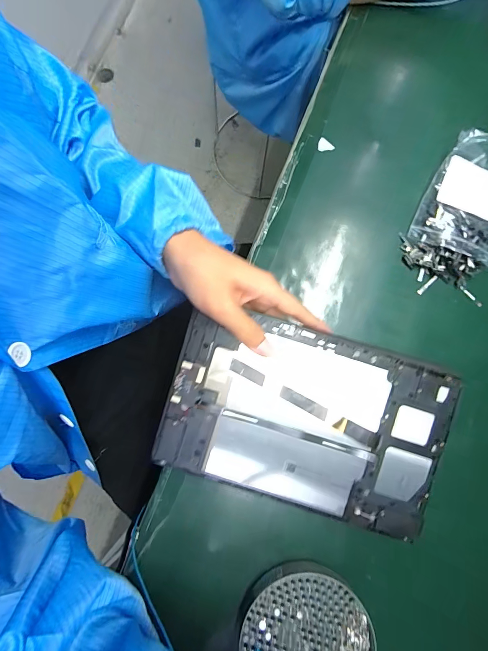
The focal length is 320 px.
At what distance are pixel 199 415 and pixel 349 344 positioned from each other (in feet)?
0.477

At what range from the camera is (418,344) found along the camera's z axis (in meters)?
0.334

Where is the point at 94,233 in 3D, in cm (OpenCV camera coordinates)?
(-11.5, -7.1, 24.8)

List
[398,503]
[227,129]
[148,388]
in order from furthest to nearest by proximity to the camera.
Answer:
[227,129] → [148,388] → [398,503]

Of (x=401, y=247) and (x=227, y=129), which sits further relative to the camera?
(x=227, y=129)

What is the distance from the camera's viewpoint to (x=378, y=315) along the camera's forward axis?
13.37 inches

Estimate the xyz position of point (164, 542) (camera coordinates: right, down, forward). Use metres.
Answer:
(-0.074, 0.203, 0.295)

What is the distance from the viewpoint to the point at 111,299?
292 millimetres

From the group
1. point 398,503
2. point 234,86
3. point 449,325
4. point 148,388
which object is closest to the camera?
point 398,503

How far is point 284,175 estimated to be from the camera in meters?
0.368

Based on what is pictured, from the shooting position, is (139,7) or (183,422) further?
(139,7)

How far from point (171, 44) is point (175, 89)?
147mm

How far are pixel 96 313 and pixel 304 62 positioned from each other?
2.118ft

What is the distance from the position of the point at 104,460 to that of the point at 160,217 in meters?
0.375

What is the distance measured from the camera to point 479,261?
13.34 inches

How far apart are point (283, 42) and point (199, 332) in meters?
0.623

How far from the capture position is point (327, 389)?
28.4 cm

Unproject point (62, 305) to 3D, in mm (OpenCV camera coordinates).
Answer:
(-147, -16, 259)

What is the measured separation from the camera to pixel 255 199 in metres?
1.115

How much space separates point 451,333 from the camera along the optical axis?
337 mm

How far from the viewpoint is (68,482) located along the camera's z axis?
897mm

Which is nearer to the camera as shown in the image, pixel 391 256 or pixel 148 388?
pixel 391 256

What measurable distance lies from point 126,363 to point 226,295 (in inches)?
10.39
